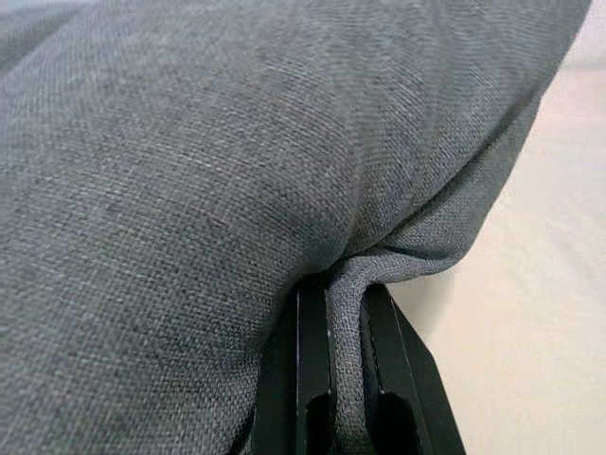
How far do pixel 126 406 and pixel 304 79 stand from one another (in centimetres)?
6.0

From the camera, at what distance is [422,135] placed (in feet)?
0.264

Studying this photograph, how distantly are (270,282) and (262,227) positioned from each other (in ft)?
0.041

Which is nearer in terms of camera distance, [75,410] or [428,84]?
[75,410]

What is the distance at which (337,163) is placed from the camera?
6.6cm

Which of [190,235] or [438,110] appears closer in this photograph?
[190,235]

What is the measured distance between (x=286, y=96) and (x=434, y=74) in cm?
3.5

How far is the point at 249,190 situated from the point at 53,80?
4.1cm

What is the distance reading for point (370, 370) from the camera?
0.070 meters

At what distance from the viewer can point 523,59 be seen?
96 millimetres

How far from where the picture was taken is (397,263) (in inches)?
3.86

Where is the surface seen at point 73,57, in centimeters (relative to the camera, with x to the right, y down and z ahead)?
(-4.2, -3.0, 7.0)

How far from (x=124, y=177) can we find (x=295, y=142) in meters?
0.027

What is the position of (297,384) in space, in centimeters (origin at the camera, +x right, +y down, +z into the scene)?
(-0.1, 2.8, 6.5)

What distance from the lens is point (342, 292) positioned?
0.270 ft

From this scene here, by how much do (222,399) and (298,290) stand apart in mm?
26

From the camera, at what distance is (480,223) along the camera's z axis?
0.117 metres

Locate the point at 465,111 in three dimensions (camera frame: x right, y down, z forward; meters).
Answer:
(0.038, -0.026, 0.089)

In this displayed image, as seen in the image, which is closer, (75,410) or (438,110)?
(75,410)

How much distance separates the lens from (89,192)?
0.059 m

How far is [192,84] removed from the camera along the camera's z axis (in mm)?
63
